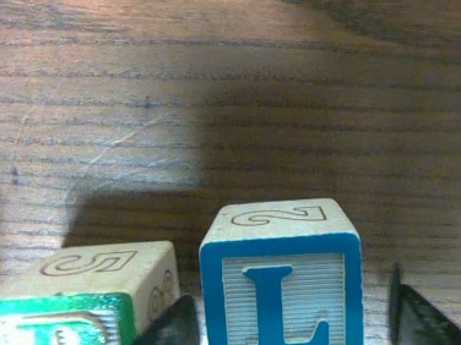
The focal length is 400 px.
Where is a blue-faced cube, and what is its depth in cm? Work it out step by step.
Pixel: (281, 247)
Opposite edges: (204, 297), (360, 284)
Span in the image = sqrt((360 - 204)**2 + (297 - 284)**2) = 157 px
Physical span ~ 3.1 cm
Depth = focal length * physical span / span in the image = 400 * 3.1 / 157 = 7.9 cm
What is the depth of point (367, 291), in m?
0.11
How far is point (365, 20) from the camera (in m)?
0.10
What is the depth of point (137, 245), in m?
0.10
